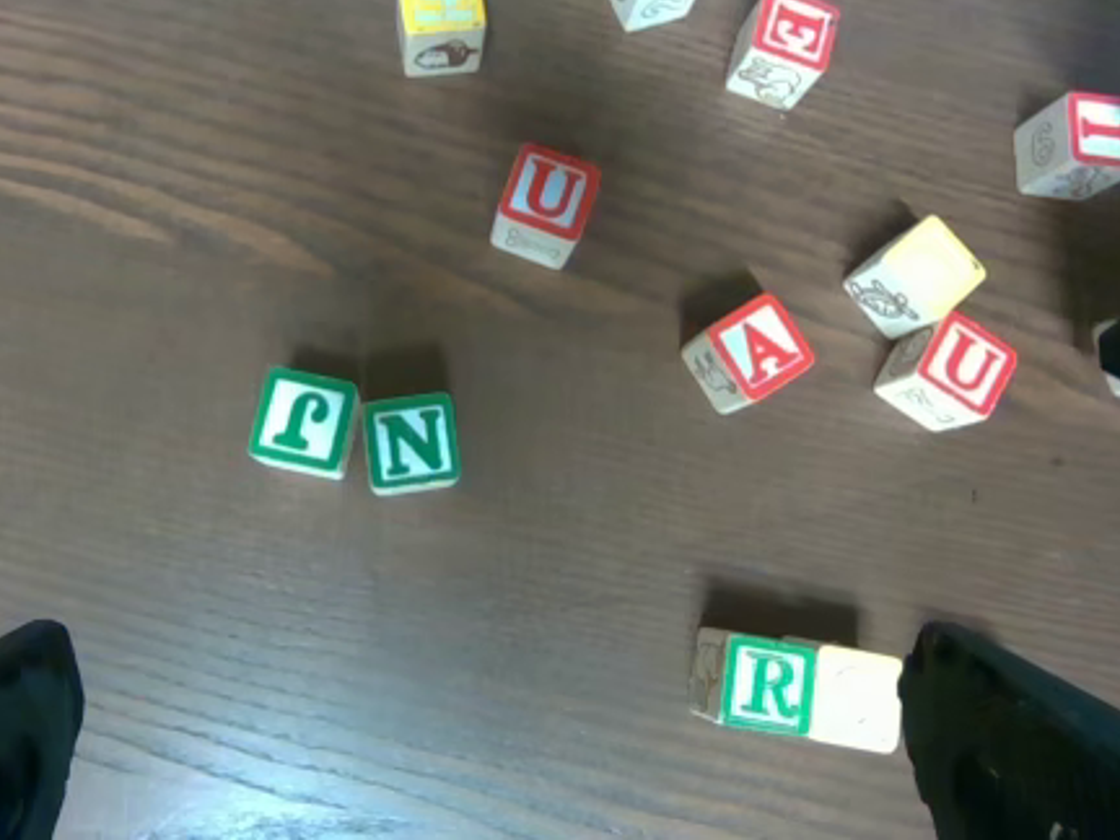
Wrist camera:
To reach the green-edged cube seen at column 750, row 672, does the green-faced cube seen at column 307, row 403 need to go left or right, judging by the image?

right

As the image shows it, is the green-faced cube seen at column 307, row 403 left or right of the yellow-topped cube seen at column 924, row 273?

left

Starting from the green-edged cube seen at column 750, row 672, which way in the image do you go to reach the yellow-topped cube seen at column 924, row 273: up or down?

up

Fingers open to 2 cm. Is the green-edged cube seen at column 750, row 672 narrow enough for them? Write 1 for yes and 0 for no.

0

Would a finger opening of 2 cm be wide enough for the green-faced cube seen at column 307, row 403? Write 1 for yes and 0 for no.

0

The green-faced cube seen at column 307, row 403 stays where it is. Does the green-edged cube seen at column 750, row 672 need to move up or down in the image to get there?

up

